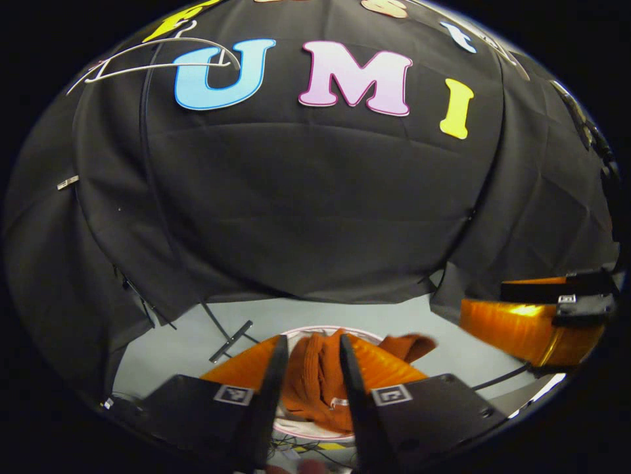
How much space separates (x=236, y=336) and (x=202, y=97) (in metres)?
1.14

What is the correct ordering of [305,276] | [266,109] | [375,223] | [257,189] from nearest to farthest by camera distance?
[266,109]
[257,189]
[375,223]
[305,276]

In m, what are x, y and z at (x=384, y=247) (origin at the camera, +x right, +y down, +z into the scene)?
(0.282, 0.050, 0.829)

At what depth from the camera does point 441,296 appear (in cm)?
96.0

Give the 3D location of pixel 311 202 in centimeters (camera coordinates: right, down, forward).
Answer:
(-1.4, -13.1, 69.5)

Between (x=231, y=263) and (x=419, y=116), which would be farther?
(x=231, y=263)

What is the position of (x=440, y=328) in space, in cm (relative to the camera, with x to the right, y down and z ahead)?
(80.5, 66.0, 105.7)

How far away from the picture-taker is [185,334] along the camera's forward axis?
2.987 ft

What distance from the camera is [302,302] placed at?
1100mm

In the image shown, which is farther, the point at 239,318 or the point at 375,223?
the point at 239,318

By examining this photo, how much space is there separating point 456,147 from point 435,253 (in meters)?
0.58

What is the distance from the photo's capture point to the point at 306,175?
635 millimetres

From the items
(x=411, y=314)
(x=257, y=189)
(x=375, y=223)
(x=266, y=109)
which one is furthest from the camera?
(x=411, y=314)

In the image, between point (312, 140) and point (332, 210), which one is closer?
point (312, 140)

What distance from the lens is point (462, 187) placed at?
0.70 meters

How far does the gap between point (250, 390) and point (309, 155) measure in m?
0.64

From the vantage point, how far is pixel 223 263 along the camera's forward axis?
0.82 meters

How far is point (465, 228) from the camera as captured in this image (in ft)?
2.78

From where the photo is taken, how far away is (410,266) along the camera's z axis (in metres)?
0.93

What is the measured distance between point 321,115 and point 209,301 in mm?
1118

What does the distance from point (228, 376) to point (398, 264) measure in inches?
36.77

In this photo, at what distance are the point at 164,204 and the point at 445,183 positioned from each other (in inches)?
41.43

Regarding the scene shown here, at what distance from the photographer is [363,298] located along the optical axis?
3.355ft
